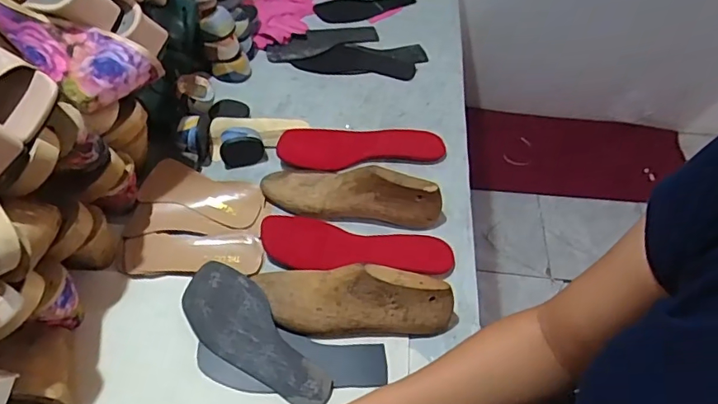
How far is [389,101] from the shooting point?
0.86 meters

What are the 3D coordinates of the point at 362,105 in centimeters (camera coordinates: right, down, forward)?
(0.6, -15.9, 83.5)

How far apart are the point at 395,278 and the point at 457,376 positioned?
0.17 metres

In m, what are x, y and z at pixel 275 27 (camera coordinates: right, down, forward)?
(-0.154, -0.321, 0.938)

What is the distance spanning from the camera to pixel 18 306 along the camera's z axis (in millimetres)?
445

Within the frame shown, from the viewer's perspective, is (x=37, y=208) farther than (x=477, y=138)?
No

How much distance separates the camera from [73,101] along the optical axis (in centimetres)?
55.3

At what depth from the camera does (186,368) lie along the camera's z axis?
0.56 m

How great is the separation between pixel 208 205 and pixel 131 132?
0.13m

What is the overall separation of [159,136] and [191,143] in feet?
0.14

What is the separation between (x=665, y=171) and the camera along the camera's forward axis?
1.96 m

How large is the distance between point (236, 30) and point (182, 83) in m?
0.17

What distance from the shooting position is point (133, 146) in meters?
0.65

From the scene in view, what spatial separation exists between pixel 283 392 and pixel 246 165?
0.34 meters

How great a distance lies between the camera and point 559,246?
1628 mm

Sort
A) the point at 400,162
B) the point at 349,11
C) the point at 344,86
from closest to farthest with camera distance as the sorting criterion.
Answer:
the point at 400,162, the point at 344,86, the point at 349,11

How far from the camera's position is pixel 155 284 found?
61.3 cm

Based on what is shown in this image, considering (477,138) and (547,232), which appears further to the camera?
(477,138)

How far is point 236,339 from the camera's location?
0.57 meters

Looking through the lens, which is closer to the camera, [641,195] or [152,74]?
[152,74]

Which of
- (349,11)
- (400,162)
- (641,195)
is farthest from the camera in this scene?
(641,195)

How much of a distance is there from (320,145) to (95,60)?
1.068ft

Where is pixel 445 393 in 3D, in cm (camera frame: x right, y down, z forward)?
(6.9, 15.3, 40.6)
